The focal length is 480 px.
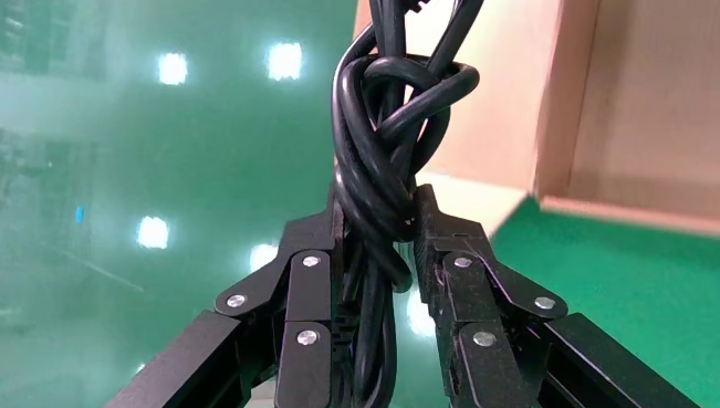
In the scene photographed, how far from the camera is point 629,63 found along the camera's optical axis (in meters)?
0.331

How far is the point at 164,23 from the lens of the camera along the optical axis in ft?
2.129

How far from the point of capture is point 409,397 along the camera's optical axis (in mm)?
434

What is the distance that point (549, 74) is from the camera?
31.8cm

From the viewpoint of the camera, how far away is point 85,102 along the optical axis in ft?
2.553

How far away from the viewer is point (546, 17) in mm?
321

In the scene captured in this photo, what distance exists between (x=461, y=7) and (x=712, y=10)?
260 mm

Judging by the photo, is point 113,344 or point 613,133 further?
point 113,344

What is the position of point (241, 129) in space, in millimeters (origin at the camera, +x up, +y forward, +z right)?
(87, 560, -139)

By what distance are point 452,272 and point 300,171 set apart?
0.404 metres

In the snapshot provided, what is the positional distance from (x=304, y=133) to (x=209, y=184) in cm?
16.5

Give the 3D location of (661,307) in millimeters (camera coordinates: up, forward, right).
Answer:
(-70, 324, 202)

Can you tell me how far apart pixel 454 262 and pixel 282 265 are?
1.69 inches

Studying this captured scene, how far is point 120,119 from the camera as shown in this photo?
71.6cm

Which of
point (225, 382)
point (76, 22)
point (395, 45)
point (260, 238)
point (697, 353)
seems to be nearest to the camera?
point (225, 382)

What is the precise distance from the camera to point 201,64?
1.974 ft

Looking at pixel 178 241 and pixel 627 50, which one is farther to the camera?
pixel 178 241
